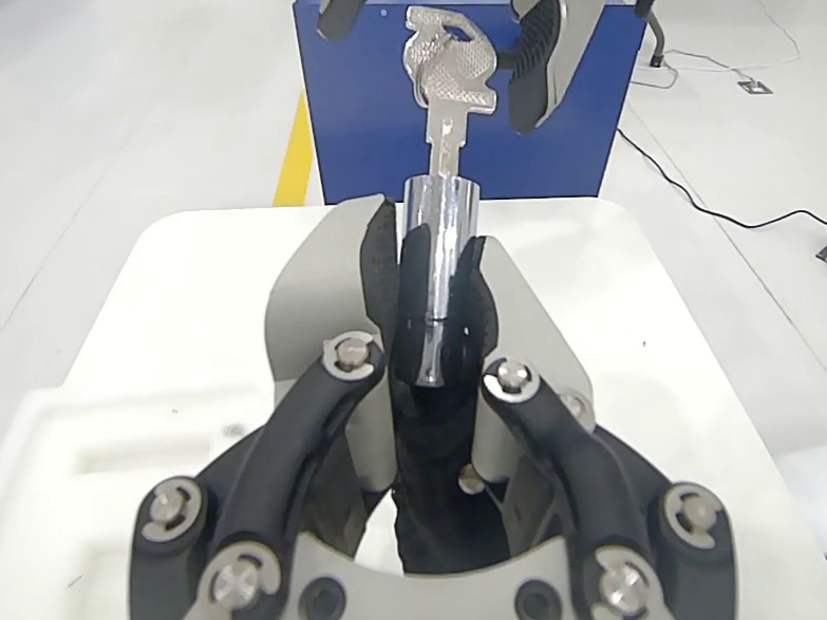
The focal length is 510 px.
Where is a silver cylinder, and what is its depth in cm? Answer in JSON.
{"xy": [443, 203], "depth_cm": 11.9}
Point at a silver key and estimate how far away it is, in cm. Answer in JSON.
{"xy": [447, 67], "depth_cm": 14.4}
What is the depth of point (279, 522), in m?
0.065
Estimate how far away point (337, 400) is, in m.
0.081
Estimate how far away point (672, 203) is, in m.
1.707
